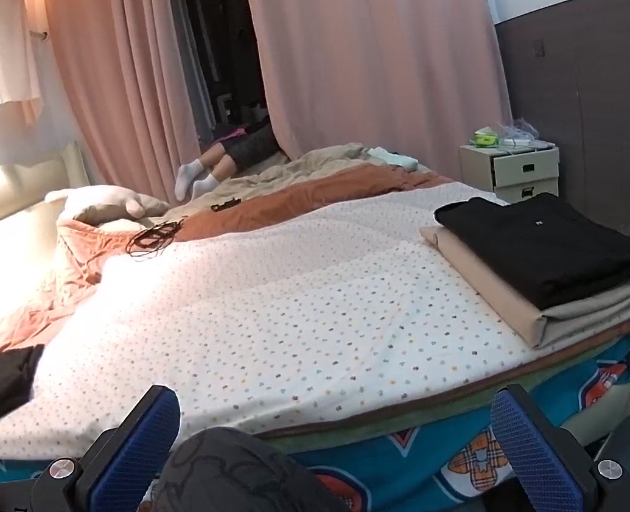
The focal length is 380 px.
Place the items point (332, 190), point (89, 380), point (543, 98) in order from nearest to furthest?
point (89, 380) < point (332, 190) < point (543, 98)

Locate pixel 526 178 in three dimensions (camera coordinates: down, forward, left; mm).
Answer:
(-417, 1676, -1077)

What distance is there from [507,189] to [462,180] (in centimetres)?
35.2

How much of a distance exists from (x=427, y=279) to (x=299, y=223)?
0.623 meters

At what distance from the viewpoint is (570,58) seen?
1311mm

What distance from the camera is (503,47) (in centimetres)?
184.2

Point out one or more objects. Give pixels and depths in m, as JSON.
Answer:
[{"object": "white nightstand", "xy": [518, 167], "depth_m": 1.652}]

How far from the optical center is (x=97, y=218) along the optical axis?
1.471 metres

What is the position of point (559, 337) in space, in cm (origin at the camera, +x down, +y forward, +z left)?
(11.1, 44.1, -34.5)

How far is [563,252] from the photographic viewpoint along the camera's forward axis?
1.607 ft

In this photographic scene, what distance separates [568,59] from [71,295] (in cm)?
243.6

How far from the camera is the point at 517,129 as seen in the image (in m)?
1.800

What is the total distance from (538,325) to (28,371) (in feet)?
3.402

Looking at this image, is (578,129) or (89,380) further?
(578,129)

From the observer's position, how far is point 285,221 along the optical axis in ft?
4.215

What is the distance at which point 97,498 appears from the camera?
6.2 cm

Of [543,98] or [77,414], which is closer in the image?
[77,414]

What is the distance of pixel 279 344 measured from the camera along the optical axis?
23.71 inches
